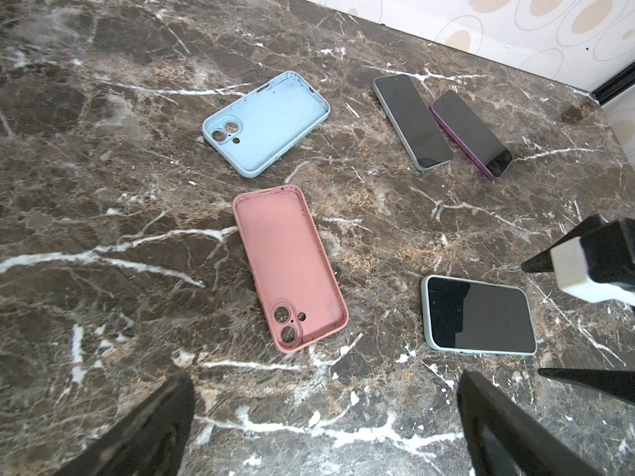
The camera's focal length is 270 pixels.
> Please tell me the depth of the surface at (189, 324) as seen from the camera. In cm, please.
22.8 cm
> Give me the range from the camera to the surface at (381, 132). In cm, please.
36.3 cm
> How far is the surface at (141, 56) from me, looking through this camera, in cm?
30.2 cm
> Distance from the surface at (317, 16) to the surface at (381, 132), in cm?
20.7 cm
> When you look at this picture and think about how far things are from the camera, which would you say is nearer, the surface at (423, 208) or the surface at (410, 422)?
The surface at (410, 422)
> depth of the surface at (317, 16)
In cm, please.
40.9 cm
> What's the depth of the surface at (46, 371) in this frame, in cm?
19.6 cm
